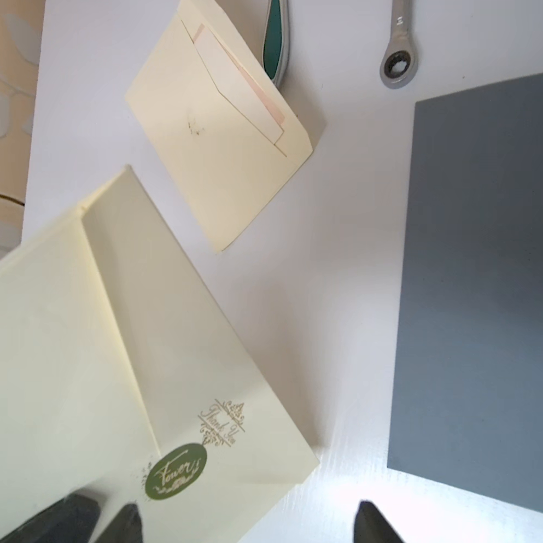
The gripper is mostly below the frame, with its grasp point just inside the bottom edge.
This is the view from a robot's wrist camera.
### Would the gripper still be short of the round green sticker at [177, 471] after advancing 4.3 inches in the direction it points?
No

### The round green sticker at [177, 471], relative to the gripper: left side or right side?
Left

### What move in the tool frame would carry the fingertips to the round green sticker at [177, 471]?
1.2 inches to the left; 1.9 inches down; 2.3 inches forward

